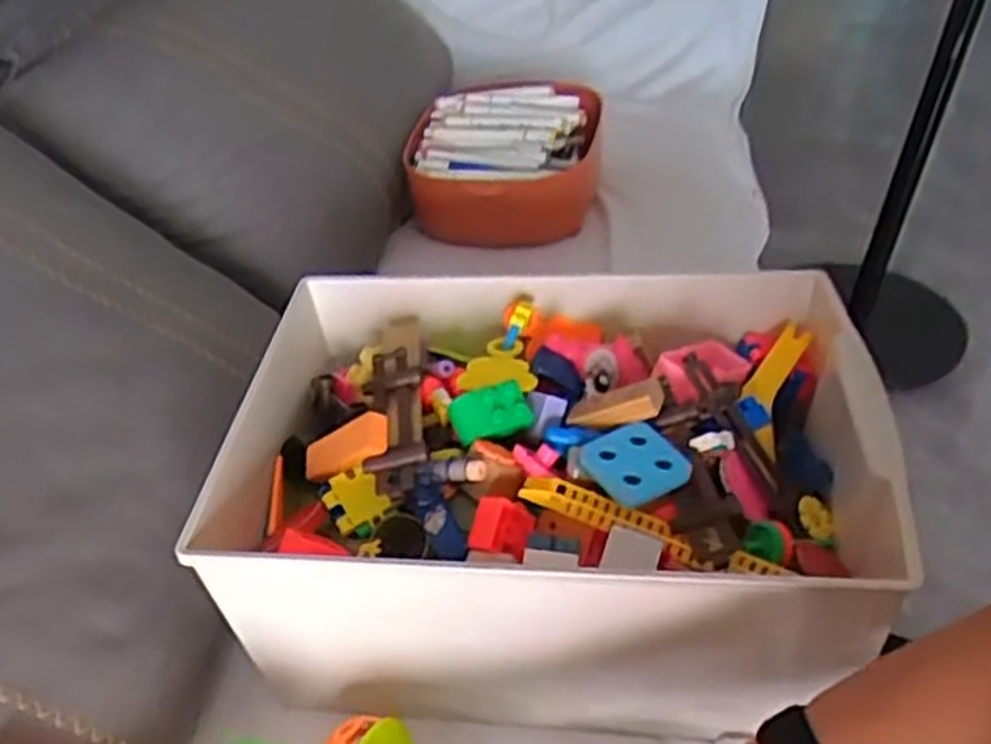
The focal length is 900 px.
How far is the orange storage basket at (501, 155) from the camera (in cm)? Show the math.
Opposite edges: (401, 162), (600, 162)
True size ≈ 24.9 cm
Size in the image = 600 - 401 = 199 px
Depth = focal length * true size / size in the image = 900 * 24.9 / 199 = 112.6 cm
